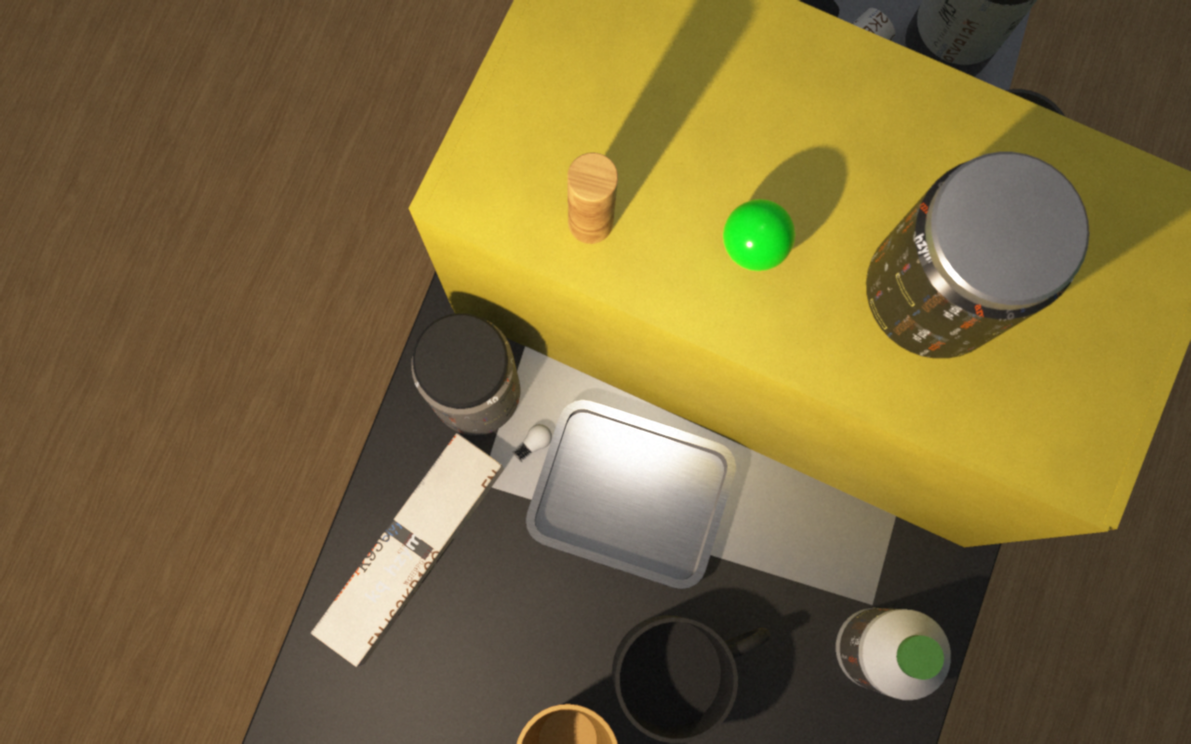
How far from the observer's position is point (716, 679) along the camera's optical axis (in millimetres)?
1021

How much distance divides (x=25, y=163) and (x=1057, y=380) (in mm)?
1624

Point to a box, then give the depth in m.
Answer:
(408, 551), 0.999 m

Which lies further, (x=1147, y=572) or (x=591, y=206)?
(x=1147, y=572)

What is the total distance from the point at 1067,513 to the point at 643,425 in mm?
360

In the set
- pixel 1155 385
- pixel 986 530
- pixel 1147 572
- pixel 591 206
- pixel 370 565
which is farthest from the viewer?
pixel 1147 572

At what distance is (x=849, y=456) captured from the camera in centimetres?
89.8

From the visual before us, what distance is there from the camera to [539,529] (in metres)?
1.039

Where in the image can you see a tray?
(631, 494)

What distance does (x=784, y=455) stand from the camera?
39.76 inches

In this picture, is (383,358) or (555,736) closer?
(555,736)

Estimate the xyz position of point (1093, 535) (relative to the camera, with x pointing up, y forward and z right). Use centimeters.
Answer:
(-23.3, 184.2, 71.2)

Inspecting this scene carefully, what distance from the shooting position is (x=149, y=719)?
1.779 metres

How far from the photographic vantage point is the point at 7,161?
6.264ft

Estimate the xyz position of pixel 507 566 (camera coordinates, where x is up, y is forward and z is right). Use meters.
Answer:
(-0.157, 1.037, -0.071)

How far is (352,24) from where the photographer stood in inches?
76.91

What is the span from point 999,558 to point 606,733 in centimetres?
107.2

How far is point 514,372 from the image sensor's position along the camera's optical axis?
94.6cm

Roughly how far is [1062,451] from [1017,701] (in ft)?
3.780
